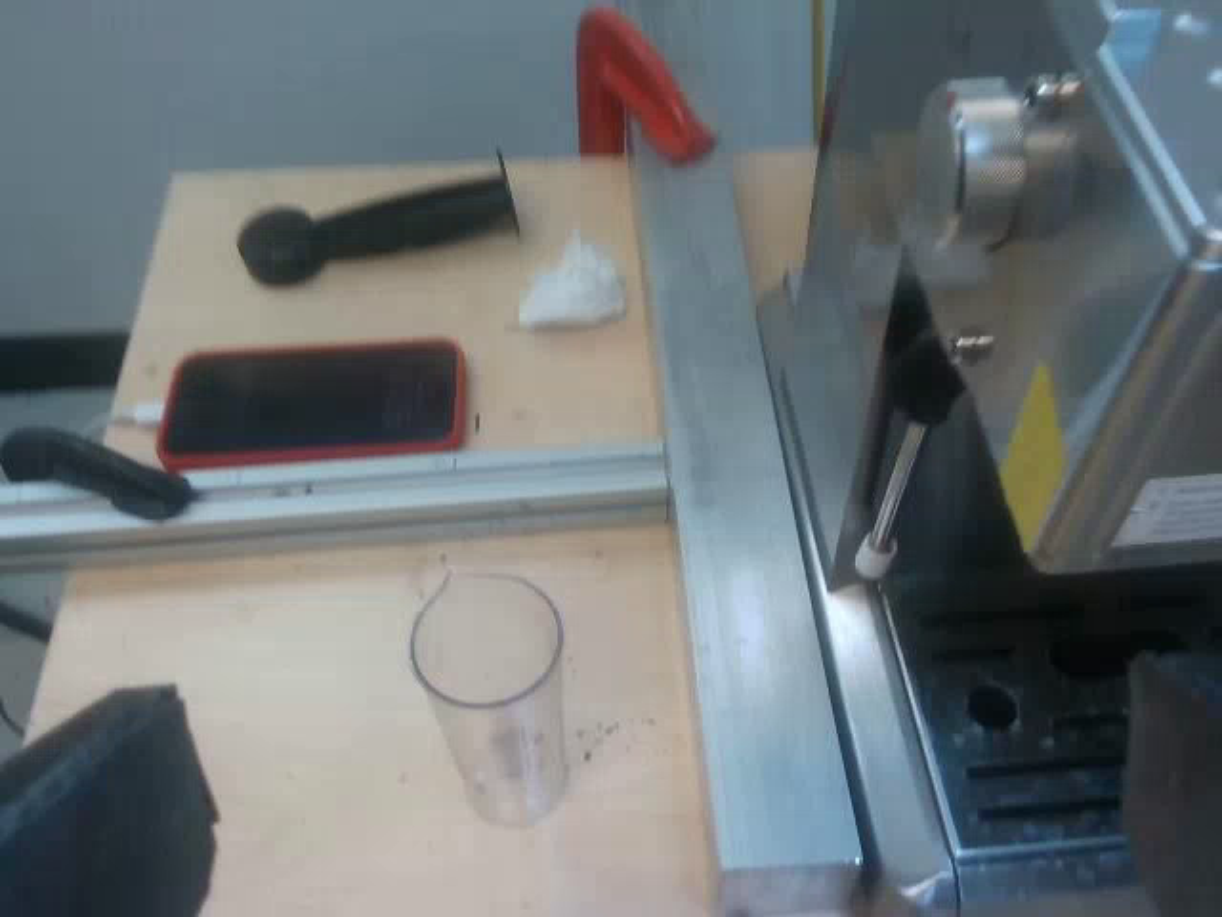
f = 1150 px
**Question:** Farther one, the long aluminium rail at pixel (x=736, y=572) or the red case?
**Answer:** the red case

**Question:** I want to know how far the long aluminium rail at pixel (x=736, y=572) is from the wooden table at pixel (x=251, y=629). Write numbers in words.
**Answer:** twenty-two centimetres

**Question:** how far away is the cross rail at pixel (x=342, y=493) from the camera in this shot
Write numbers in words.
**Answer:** fifty-three centimetres

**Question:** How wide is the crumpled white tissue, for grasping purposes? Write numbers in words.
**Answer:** five centimetres

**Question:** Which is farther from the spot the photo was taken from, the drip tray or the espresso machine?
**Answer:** the drip tray

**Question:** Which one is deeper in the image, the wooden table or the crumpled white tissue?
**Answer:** the crumpled white tissue

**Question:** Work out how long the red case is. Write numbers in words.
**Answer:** fifteen centimetres

